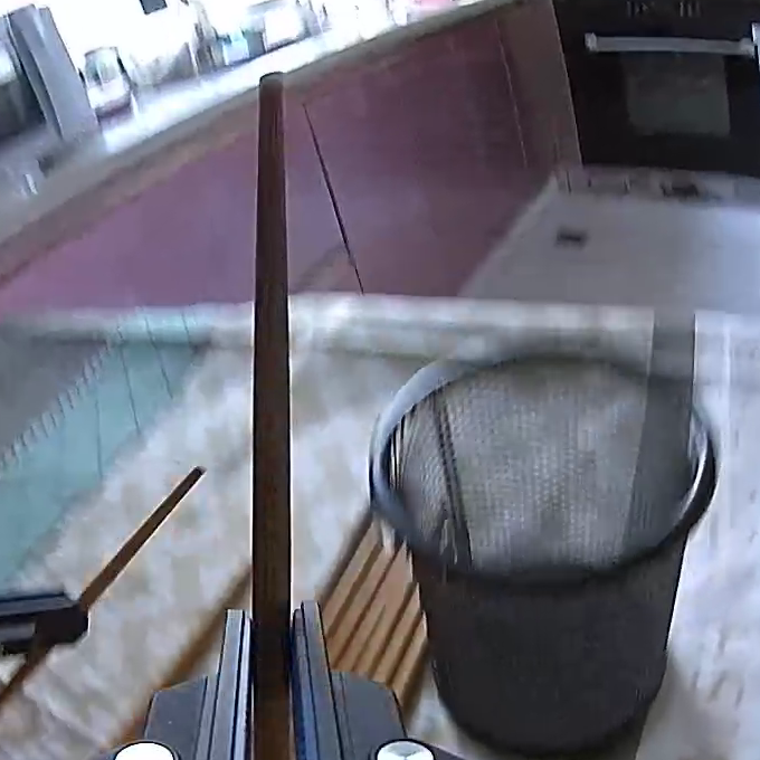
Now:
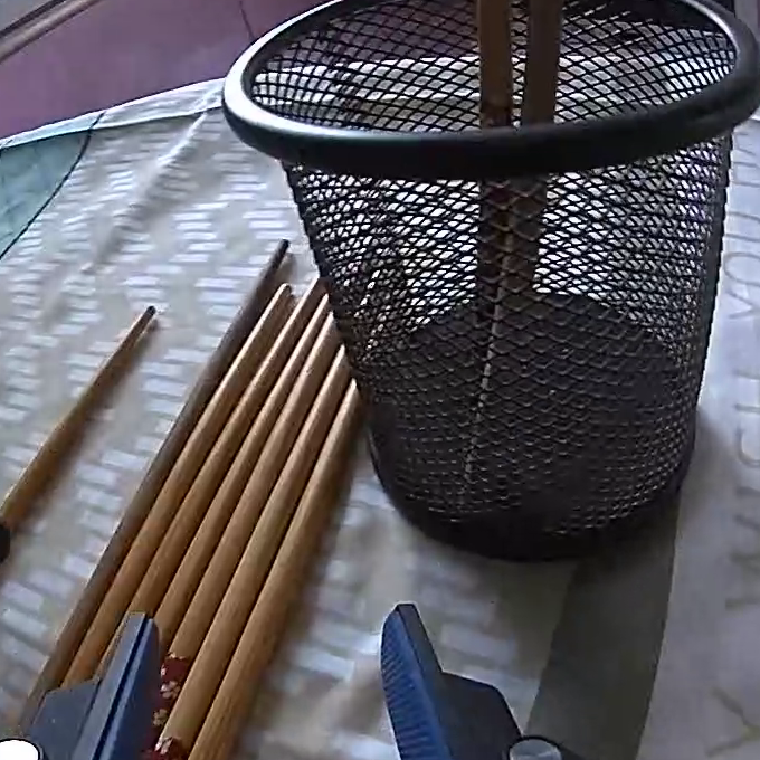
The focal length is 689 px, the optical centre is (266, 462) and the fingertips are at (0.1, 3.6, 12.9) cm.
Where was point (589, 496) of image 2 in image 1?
[579, 715]
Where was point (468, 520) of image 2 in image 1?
[497, 727]
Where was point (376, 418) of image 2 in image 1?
[439, 652]
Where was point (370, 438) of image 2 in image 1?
[434, 666]
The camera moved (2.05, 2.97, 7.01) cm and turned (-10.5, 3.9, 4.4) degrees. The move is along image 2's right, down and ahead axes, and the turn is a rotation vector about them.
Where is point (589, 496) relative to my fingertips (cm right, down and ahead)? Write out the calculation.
Same point in image 1: (579, 715)
Lens distortion: too large to triangulate
Depth by eye ≈ 12.2 cm
Right of the camera ≈ 6.2 cm
Down from the camera ≈ 0.7 cm
Offset = (right, down, depth) - fingertips = (6.2, 0.7, 12.2) - (0.1, 3.6, 12.9) = (6.1, -2.9, -0.7) cm
Between the fingers? no
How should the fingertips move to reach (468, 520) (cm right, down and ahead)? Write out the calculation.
Same point in image 1: (497, 727)
Lens distortion: too large to triangulate
Depth by eye ≈ 13.7 cm
Right of the camera ≈ 4.2 cm
Down from the camera ≈ 1.2 cm
Offset = (right, down, depth) - fingertips = (4.2, 1.2, 13.7) - (0.1, 3.6, 12.9) = (4.1, -2.4, 0.8) cm
Between the fingers? no
